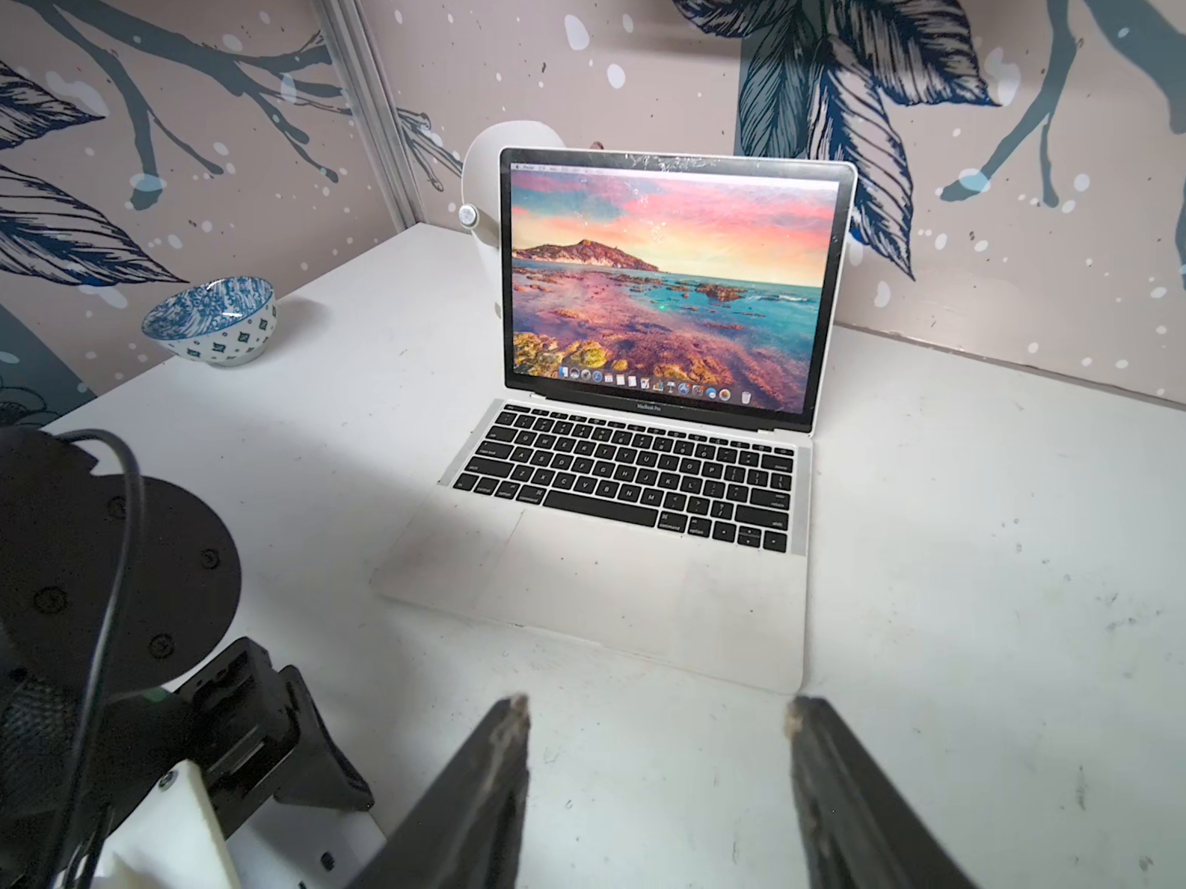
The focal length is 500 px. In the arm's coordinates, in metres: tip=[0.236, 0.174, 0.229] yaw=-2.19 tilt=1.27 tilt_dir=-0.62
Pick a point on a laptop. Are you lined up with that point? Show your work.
Laptop: pixel (612, 520)
Where the gripper would land if lowered vertically: below the image
Gap right in the image ≈ -0.042 m
Gap up in the image ≈ 0.213 m
Image right, in the arm's axes = (cos(yaw), sin(yaw)) = (cos(-2.19), sin(-2.19)) = (-0.580, -0.814)
Image up, in the arm's axes = (-sin(yaw), cos(yaw)) = (0.814, -0.580)
Move = gap right × image right + gap up × image up = -0.042 × (-0.580, -0.814) + 0.213 × (0.814, -0.580) = (0.198, -0.089) m
Target = tip + move = (0.236, 0.174) + (0.198, -0.089) = (0.434, 0.085) m
Length of the move = √(0.198² + (-0.089)²) = 0.217 m
Lined up (within 0.02 m)? 0.217 ≥ 0.02, so no
